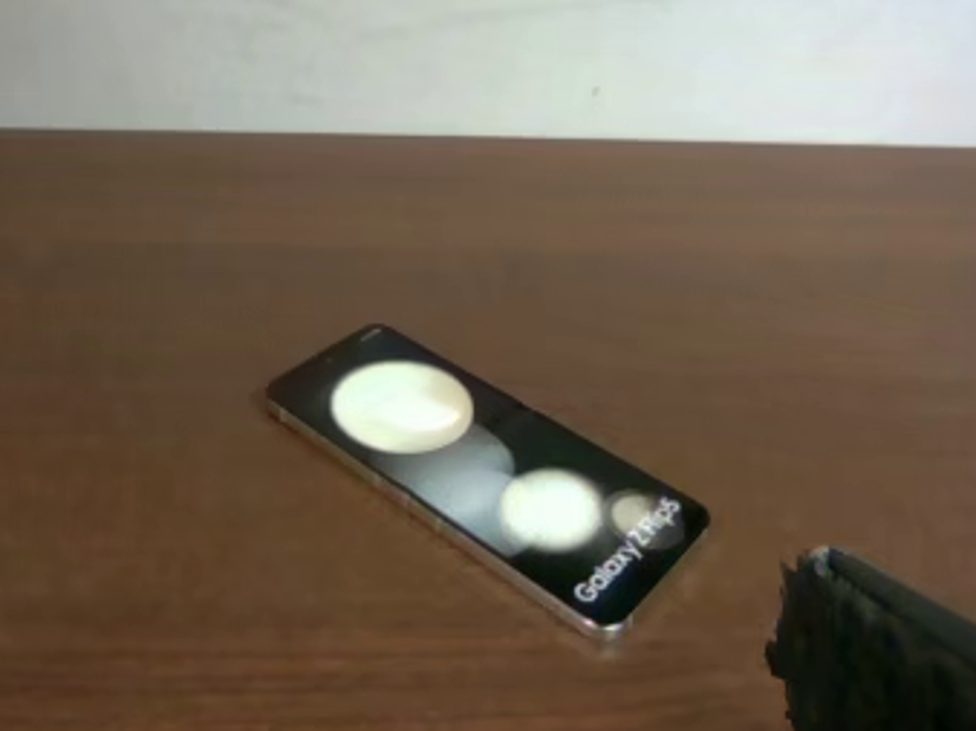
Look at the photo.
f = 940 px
* **the phone at pixel (576, 524) lateral offset from jaws:** 7 cm to the right
* **the phone at pixel (576, 524) ahead of fingertips along the gripper's pointing direction:** 18 cm
